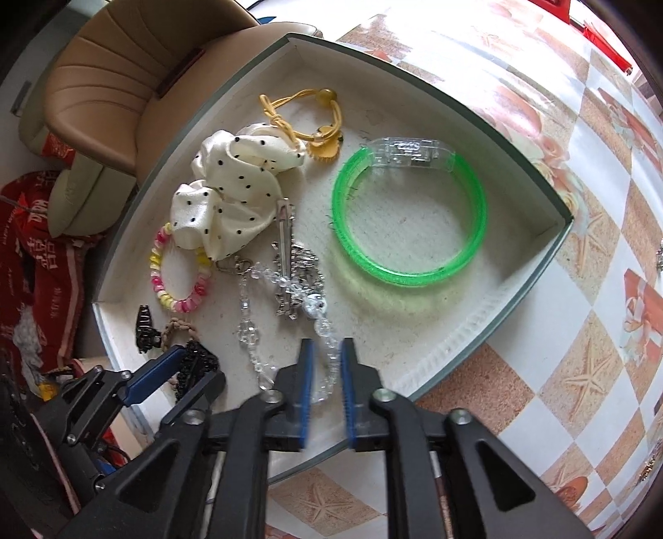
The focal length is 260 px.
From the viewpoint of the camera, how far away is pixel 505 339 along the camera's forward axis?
107 millimetres

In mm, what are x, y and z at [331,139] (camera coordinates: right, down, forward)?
(4, -81, 128)

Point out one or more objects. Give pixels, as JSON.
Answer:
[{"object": "clear bead chain", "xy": [265, 290]}, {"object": "white tray", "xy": [464, 328]}]

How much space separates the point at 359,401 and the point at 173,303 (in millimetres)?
148

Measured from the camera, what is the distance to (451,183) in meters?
0.11

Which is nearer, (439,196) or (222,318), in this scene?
(439,196)

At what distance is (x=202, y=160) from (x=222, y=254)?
6.8cm

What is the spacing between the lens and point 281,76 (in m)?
0.14

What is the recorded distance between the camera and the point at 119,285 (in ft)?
0.61

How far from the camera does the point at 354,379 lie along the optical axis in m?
0.09

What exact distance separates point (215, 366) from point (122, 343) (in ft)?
0.40

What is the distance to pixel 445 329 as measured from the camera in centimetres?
11.5

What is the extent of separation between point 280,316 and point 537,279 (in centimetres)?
12.9

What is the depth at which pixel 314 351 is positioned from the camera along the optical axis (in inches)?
5.27

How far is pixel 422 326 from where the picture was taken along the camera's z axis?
119mm

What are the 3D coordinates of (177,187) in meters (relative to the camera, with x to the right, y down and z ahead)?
(-0.115, -0.075, 0.165)

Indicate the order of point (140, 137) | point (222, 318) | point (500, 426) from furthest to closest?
point (140, 137), point (222, 318), point (500, 426)

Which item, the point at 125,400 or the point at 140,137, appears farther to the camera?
the point at 140,137
